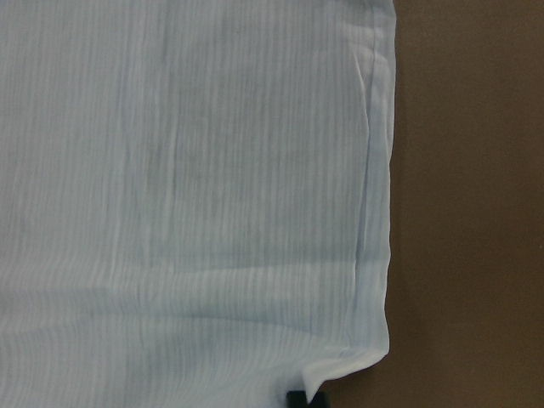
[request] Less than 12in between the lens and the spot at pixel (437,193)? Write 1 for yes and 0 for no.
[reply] 1
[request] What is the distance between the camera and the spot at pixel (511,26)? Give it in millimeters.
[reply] Roughly 220mm from the viewpoint.
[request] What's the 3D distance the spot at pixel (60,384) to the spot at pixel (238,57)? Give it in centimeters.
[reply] Close to 23.4cm.
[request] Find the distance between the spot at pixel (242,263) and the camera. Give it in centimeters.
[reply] It's roughly 23.4cm from the lens.
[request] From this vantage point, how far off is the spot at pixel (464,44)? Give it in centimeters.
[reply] Estimated at 22.3cm.
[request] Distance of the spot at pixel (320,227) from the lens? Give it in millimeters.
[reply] The depth is 227mm.
